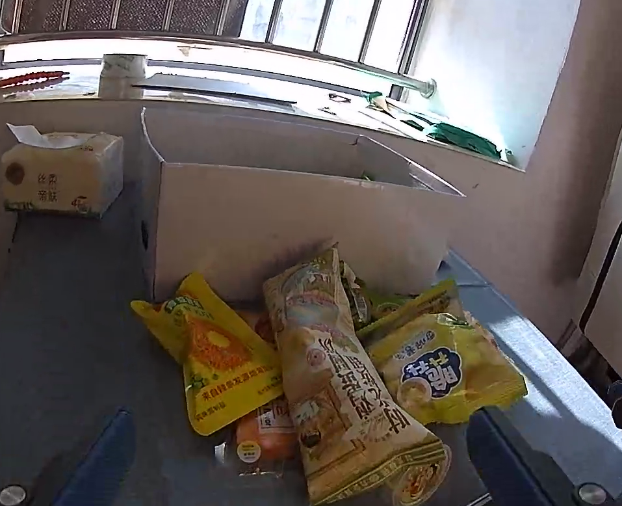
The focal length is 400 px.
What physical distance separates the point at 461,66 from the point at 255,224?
3.043 feet

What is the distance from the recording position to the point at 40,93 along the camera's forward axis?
463 mm

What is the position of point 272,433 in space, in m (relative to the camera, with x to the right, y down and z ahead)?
(-0.022, 0.104, 0.216)

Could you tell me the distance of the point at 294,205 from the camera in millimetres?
311

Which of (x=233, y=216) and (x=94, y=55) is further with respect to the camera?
(x=94, y=55)

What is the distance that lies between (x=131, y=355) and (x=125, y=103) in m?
0.366

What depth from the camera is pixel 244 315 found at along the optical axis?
307 mm

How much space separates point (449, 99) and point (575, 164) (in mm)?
384

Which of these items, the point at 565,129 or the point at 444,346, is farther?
the point at 565,129

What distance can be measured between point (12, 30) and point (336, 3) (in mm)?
809

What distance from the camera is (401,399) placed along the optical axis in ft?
0.752

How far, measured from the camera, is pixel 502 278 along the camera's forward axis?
939 millimetres

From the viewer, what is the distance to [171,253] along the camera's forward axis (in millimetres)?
296

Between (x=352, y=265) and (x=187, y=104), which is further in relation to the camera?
(x=187, y=104)

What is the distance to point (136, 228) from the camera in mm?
410

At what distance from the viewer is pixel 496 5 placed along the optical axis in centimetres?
80.5

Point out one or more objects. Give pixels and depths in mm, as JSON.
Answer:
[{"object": "long bag", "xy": [351, 382], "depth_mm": 204}, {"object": "white box", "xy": [299, 213], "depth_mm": 317}]

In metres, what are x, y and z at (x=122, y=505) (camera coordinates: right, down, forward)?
(-0.098, 0.128, 0.159)
